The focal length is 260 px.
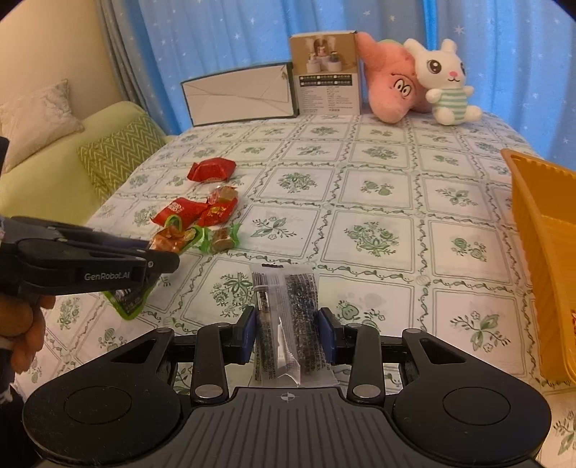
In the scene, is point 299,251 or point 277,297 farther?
point 299,251

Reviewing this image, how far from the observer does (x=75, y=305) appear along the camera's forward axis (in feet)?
0.806

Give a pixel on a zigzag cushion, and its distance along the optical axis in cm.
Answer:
[119,155], 99.7 cm

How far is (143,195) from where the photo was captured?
1.297ft

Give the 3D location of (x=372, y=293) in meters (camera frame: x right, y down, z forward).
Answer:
(0.068, 0.035, 0.207)

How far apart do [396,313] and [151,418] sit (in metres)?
0.185

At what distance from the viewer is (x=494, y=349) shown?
14.7cm

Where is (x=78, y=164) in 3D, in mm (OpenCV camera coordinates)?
(-979, -399, 942)

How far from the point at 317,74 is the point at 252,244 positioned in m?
0.416

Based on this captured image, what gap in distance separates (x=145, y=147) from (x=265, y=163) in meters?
0.996

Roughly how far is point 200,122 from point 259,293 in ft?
1.975

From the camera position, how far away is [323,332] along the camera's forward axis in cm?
11.3

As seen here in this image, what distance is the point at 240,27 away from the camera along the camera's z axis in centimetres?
70.6

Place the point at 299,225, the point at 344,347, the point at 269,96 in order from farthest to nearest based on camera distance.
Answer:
the point at 269,96
the point at 299,225
the point at 344,347

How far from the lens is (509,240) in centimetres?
21.4

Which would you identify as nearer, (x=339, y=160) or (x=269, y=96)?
(x=339, y=160)

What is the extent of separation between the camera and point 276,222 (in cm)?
29.0

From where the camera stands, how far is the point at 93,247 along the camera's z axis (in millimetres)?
140
